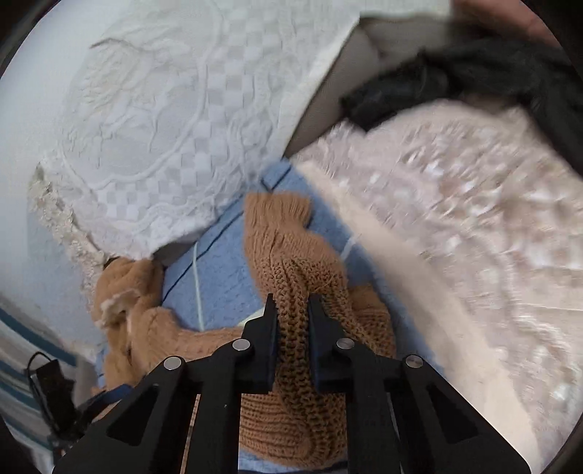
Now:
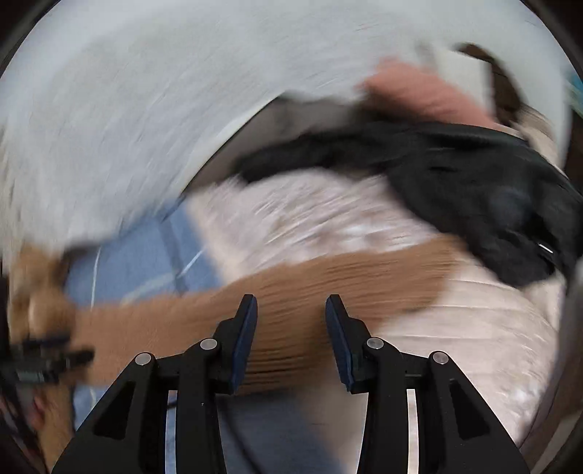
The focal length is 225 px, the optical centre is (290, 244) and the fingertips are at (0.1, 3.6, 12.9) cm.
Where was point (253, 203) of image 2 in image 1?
[392, 158]
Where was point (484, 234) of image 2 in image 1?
out of view
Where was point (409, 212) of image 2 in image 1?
[565, 162]
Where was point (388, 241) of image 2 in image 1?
[572, 217]
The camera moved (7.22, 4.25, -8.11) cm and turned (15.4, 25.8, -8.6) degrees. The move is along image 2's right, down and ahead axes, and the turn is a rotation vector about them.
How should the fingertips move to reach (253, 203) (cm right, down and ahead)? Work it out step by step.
In image 1: (392, 158)
Lens distortion: too large to triangulate
Depth by eye ≈ 35.6 cm
Right of the camera ≈ -5.9 cm
Down from the camera ≈ -6.7 cm
From the fingertips = (right, down, depth) - fingertips = (-5.9, -6.7, 35.6) - (0.1, 3.6, 12.9) = (-6.0, -10.3, 22.7) cm
If I closed now, would that point be between the fingertips? no
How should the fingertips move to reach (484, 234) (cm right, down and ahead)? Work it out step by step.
In image 1: out of view, so can't triangulate
Depth by eye ≈ 18.2 cm
Right of the camera ≈ 21.7 cm
Down from the camera ≈ -1.2 cm
From the fingertips = (right, down, depth) - fingertips = (21.7, -1.2, 18.2) - (0.1, 3.6, 12.9) = (21.6, -4.8, 5.3) cm
If I closed now, would that point be between the fingertips? no
